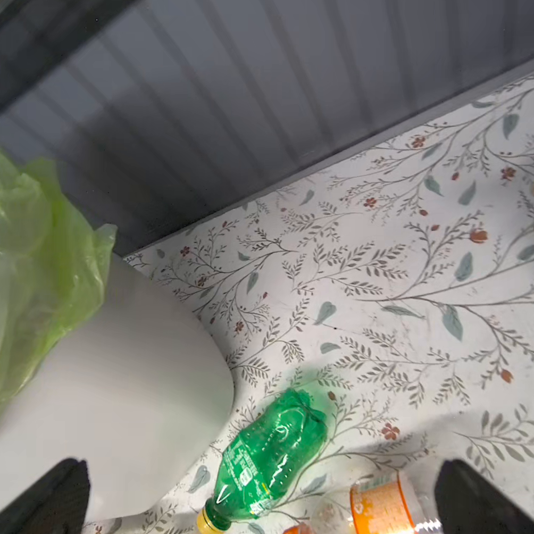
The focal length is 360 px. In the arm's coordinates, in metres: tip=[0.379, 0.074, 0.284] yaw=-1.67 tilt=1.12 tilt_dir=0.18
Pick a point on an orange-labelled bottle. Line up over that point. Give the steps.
Orange-labelled bottle: pixel (384, 520)
Where the gripper would land: (407, 507)
Error right in the picture ~ -0.016 m
Error up in the picture ~ -0.008 m
Picture right, in the arm's axes = (cos(yaw), sin(yaw)) = (cos(-1.67), sin(-1.67)) = (-0.099, -0.995)
Picture up, in the arm's axes = (-sin(yaw), cos(yaw)) = (0.995, -0.099)
Move = error right * picture right + error up * picture up = -0.016 * (-0.099, -0.995) + (-0.008) * (0.995, -0.099) = (-0.006, 0.017) m
Goal = tip + move = (0.379, 0.074) + (-0.006, 0.017) = (0.373, 0.091) m
Distance to move = sqrt((-0.006)**2 + 0.017**2) = 0.018 m
Lined up before the move (within 0.02 m)? 0.018 < 0.02, so yes
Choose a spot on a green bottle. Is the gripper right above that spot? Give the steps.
Green bottle: pixel (269, 449)
Where the gripper would land: (407, 507)
Error right in the picture ~ -0.117 m
Error up in the picture ~ 0.047 m
Picture right, in the arm's axes = (cos(yaw), sin(yaw)) = (cos(-1.67), sin(-1.67)) = (-0.099, -0.995)
Picture up, in the arm's axes = (-sin(yaw), cos(yaw)) = (0.995, -0.099)
Move = error right * picture right + error up * picture up = -0.117 * (-0.099, -0.995) + 0.047 * (0.995, -0.099) = (0.058, 0.112) m
Goal = tip + move = (0.379, 0.074) + (0.058, 0.112) = (0.437, 0.186) m
Distance to move = sqrt(0.058**2 + 0.112**2) = 0.126 m
Lined up (within 0.02 m)? 0.126 >= 0.02, so no
